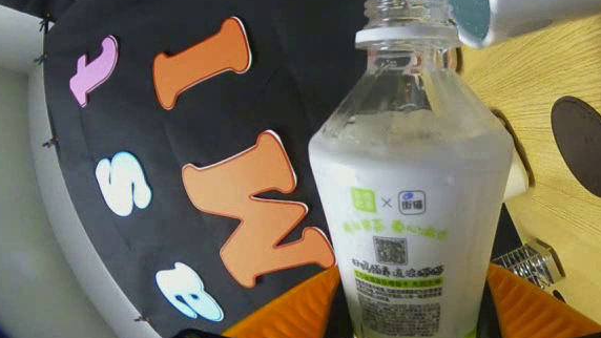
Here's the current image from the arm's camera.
Taking the bottle at column 411, row 194 as the reference, the dark round coaster at column 588, row 146 is farther away by 125 millimetres.
The z-distance from the camera to the point at column 243, row 63 is 739 millimetres.
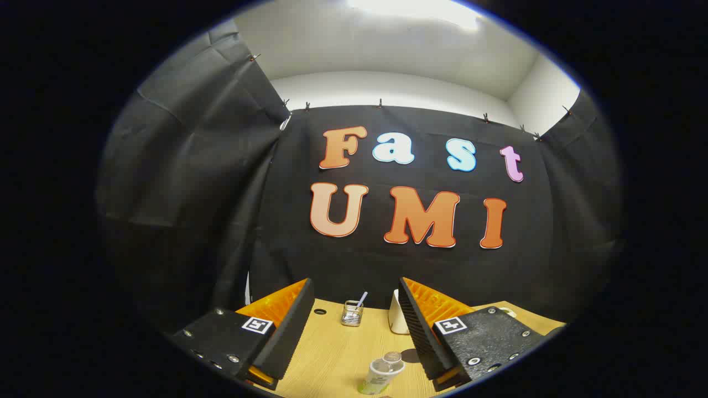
Taking the white cup at column 397, row 321 as the reference, the point at column 440, row 80 is farther away by 1170 millimetres.
The z-distance from the camera to the point at column 338, row 326 is 516 millimetres.
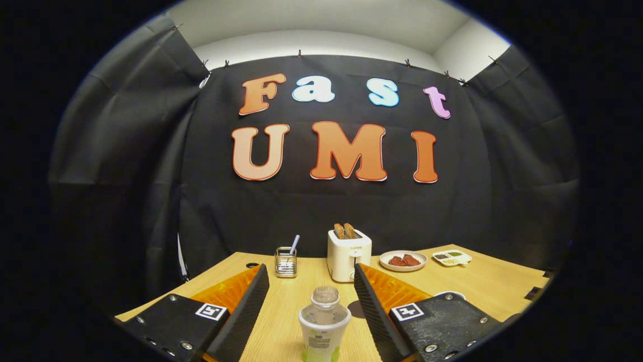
Taking the coaster at column 355, row 309 as the reference, the white toaster at column 349, row 254 is farther away by 174 millimetres.
The z-distance from the camera to the little divided dish at column 452, row 257 is 509 millimetres.
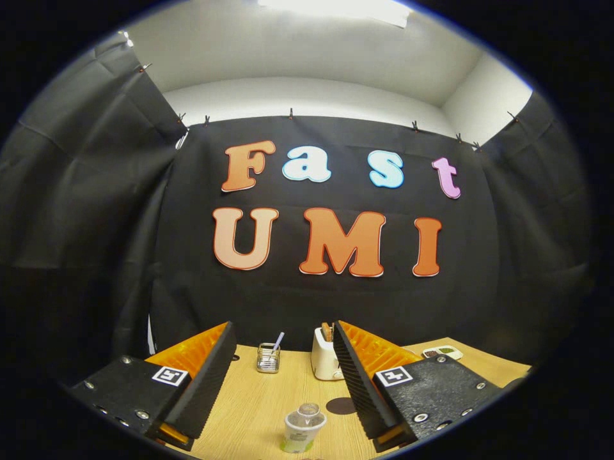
Taking the white toaster at column 325, row 361 as the reference, the point at column 435, row 231 is farther away by 389 millimetres.
The z-distance from the camera to the point at column 421, row 213 is 887 millimetres.
